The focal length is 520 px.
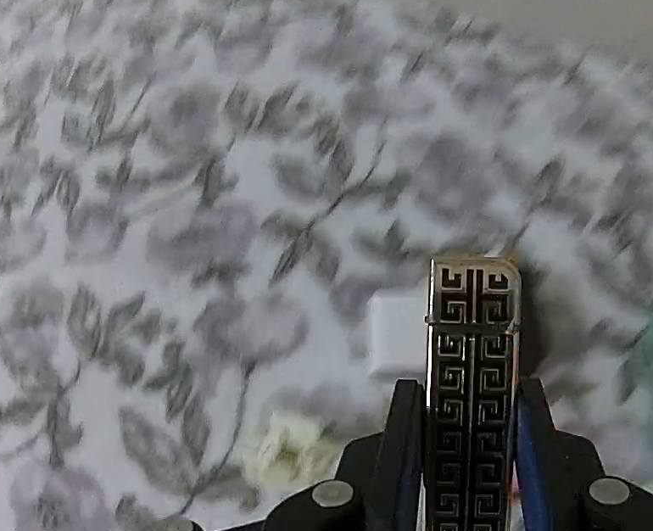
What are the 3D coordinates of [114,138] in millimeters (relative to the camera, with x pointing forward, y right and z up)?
(372, -167, 94)

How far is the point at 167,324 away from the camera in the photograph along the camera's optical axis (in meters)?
0.291

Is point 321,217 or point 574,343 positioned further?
point 321,217

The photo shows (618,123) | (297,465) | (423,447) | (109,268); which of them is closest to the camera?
(423,447)

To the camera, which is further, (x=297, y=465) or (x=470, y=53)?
(x=470, y=53)

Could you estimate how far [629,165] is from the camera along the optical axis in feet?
1.049

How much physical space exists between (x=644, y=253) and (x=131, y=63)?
1.432ft

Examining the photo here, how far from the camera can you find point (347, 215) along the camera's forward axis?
31.7 centimetres

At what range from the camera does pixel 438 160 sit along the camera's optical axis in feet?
1.089

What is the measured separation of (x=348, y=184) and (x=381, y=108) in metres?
0.072

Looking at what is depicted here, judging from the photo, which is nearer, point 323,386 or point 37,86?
point 323,386

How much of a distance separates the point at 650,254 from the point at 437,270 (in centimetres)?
24.9

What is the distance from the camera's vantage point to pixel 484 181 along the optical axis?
1.055ft

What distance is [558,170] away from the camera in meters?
0.321

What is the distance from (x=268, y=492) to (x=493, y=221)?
0.666ft

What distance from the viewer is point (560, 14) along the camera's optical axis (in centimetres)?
39.9

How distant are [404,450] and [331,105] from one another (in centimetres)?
31.6

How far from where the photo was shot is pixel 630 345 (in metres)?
0.258

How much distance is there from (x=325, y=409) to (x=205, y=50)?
315mm

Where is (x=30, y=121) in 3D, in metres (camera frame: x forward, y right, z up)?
(0.396, -0.269, 0.120)

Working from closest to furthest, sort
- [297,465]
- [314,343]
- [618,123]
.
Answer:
[297,465]
[314,343]
[618,123]

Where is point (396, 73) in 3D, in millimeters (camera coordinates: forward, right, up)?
(379, 49, 147)

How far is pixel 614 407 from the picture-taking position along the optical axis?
0.243 metres
